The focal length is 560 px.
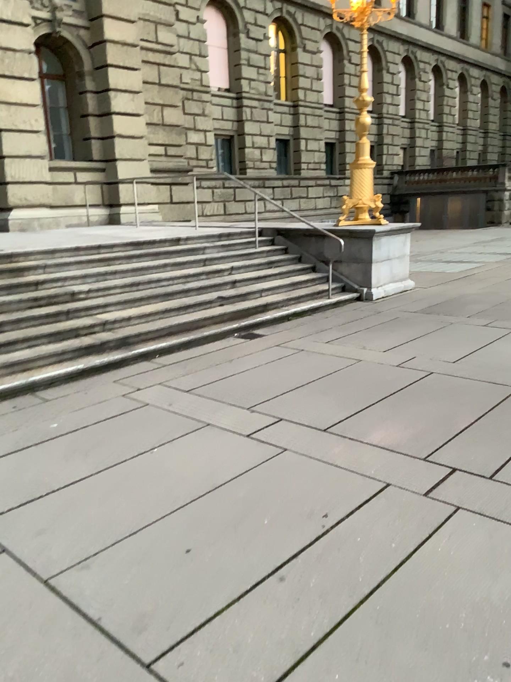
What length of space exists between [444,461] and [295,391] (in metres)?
1.62

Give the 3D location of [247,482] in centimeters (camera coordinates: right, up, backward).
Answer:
(-4, -86, -327)

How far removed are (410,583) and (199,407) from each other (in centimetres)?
250

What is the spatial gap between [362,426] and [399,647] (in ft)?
6.81

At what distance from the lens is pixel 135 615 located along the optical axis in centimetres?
223

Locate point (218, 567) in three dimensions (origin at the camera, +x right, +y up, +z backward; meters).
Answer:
(-0.16, -1.04, -2.50)

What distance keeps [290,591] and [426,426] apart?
1.99 m

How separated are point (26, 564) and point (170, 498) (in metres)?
0.81

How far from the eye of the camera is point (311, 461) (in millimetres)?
3520

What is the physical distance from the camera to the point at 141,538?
9.04ft

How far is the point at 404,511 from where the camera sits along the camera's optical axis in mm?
2885

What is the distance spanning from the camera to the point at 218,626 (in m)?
2.16

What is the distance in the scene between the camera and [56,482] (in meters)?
3.38

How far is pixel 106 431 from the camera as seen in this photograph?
412cm

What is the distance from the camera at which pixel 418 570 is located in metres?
2.42

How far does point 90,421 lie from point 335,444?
6.21 feet

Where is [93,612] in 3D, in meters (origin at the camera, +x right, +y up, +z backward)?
(-0.64, -1.12, -2.26)

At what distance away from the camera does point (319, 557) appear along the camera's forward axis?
255 cm
